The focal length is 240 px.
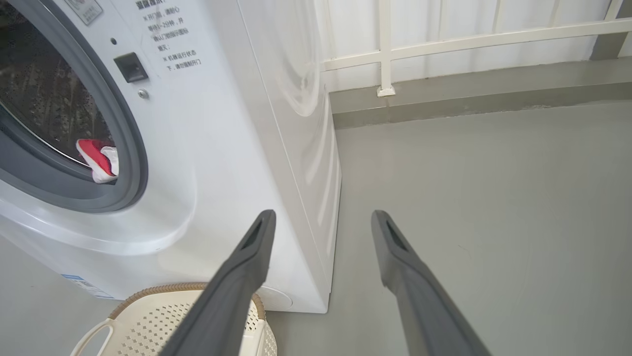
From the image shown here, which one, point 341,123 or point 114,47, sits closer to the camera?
point 114,47

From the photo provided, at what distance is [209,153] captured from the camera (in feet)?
0.74

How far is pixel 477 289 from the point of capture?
42.7cm

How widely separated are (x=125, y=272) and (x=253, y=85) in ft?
1.48

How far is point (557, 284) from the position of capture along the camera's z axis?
399 millimetres

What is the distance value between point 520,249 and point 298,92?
51.5 cm

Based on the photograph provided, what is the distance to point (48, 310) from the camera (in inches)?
24.31

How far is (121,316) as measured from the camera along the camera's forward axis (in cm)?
40.0

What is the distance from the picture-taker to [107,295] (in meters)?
0.55

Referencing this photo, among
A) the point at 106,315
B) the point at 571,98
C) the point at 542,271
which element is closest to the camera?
the point at 542,271

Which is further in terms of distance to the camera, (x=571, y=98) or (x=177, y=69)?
(x=571, y=98)

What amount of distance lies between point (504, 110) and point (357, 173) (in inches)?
22.54

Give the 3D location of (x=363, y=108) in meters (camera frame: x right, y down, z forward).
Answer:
(0.188, -0.258, 0.910)

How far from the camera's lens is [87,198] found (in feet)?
1.15

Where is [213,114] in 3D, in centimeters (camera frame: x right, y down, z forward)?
(-8.2, -5.1, 19.9)

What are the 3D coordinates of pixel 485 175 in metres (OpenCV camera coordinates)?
(0.447, -0.002, 0.620)

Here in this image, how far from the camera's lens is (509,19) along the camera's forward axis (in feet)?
2.65

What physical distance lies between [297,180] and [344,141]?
24.44 inches

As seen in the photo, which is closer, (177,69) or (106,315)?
(177,69)

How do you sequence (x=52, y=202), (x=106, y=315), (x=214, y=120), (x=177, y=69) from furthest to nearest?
1. (x=106, y=315)
2. (x=52, y=202)
3. (x=214, y=120)
4. (x=177, y=69)

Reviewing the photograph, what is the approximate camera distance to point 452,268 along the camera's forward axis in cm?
46.7

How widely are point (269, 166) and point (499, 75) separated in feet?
3.50

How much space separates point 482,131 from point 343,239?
0.58m
